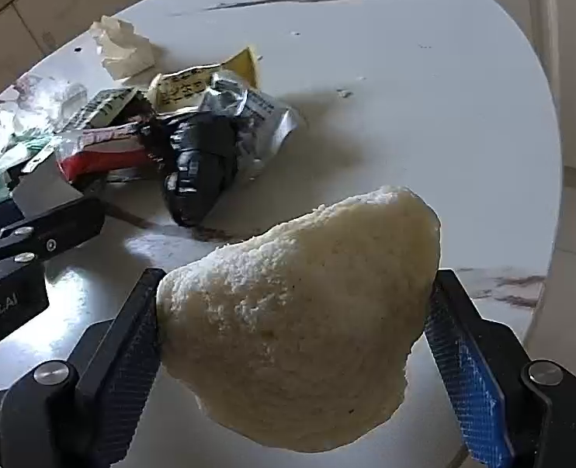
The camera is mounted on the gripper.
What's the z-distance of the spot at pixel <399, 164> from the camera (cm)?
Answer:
It's 18.5 cm away.
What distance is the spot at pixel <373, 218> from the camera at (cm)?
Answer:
I'd estimate 10.7 cm.
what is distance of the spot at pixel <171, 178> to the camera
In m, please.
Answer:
It's about 0.201 m away.
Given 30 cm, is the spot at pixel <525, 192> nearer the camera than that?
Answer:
Yep
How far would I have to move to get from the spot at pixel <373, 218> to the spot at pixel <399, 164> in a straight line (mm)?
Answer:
Around 85 mm, point to point.
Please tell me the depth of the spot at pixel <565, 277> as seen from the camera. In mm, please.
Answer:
Maybe 847 mm.
